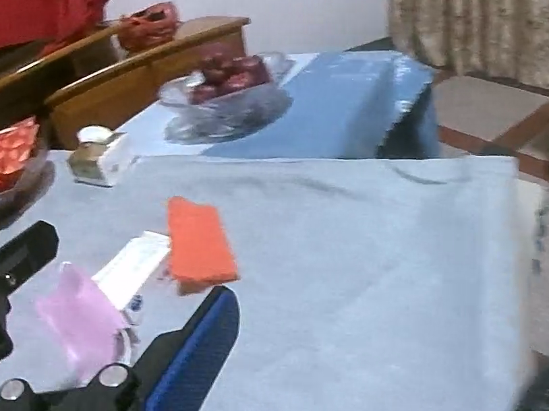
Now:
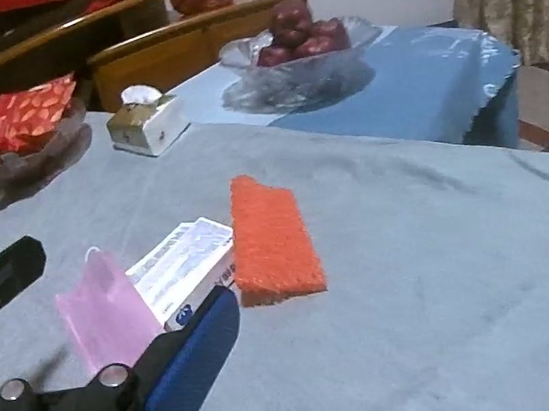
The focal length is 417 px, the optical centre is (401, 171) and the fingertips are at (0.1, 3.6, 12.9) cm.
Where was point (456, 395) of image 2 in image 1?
[326, 348]
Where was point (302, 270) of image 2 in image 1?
[221, 265]
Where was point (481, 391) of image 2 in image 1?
[345, 345]
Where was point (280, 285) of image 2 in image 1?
[204, 277]
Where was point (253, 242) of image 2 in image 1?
[185, 247]
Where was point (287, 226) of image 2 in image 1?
[211, 233]
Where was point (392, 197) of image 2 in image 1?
[291, 205]
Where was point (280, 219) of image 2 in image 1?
[205, 228]
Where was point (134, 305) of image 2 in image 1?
[99, 300]
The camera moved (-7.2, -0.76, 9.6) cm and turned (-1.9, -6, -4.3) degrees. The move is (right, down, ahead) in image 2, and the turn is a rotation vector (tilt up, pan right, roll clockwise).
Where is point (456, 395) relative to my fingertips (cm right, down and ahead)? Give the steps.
In image 1: (326, 348)
Lens distortion: too large to triangulate
Depth by eye ≈ 22.8 cm
Right of the camera ≈ 3.4 cm
Down from the camera ≈ 13.8 cm
From the fingertips = (right, down, depth) - fingertips = (3.4, 13.8, 22.8) - (0.1, 3.6, 12.9) = (3.3, 10.2, 9.9) cm
Between the fingers? no
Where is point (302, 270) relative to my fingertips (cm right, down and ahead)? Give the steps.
In image 1: (221, 265)
Lens distortion: too large to triangulate
Depth by eye ≈ 30.6 cm
Right of the camera ≈ -7.6 cm
Down from the camera ≈ 7.6 cm
From the fingertips = (right, down, depth) - fingertips = (-7.6, 7.6, 30.6) - (0.1, 3.6, 12.9) = (-7.7, 4.0, 17.7) cm
Between the fingers? no
